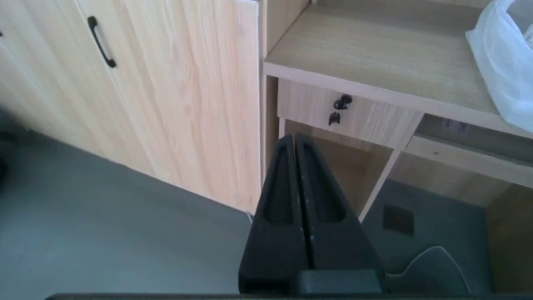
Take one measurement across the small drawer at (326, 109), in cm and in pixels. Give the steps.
Real size: about 27.8 cm
Endpoints: (278, 98), (413, 131)
Size in pixels = sqrt((413 - 278)^2 + (131 - 98)^2) = 139 px
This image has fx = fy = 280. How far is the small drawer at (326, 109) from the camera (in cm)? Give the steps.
Distance = focal length * real size / size in pixels = 280 * 27.8 / 139 = 56.0 cm
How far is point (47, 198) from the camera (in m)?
1.121
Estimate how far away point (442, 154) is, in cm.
55.3
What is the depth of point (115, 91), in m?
0.754
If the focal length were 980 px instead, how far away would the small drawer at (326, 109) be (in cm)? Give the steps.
Distance = focal length * real size / size in pixels = 980 * 27.8 / 139 = 196.0 cm
